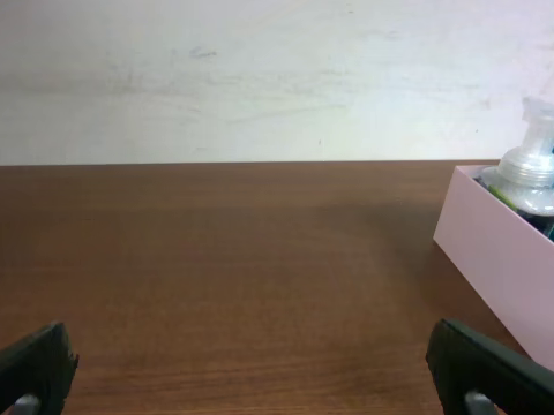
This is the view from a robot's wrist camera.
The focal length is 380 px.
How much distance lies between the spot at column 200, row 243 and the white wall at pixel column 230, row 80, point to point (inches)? Approximately 11 inches
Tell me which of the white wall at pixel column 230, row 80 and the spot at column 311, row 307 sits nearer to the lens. The spot at column 311, row 307
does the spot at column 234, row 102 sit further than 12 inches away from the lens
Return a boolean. True
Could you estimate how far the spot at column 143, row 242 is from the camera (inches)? Approximately 16 inches
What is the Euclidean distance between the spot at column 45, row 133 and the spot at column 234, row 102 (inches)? Approximately 12 inches
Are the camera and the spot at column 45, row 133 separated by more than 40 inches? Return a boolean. False
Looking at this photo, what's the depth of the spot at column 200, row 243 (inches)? Approximately 17 inches
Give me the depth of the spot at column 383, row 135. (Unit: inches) Approximately 25 inches
